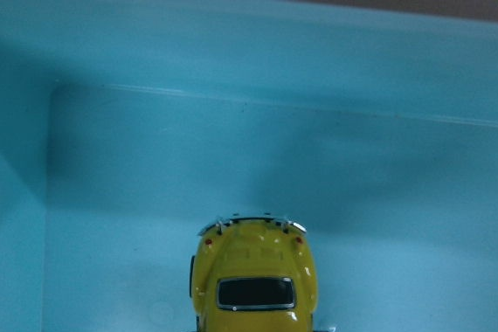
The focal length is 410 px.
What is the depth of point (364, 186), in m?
0.203
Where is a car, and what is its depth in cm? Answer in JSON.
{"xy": [252, 273], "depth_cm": 14.0}
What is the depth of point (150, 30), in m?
0.122
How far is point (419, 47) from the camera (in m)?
0.116
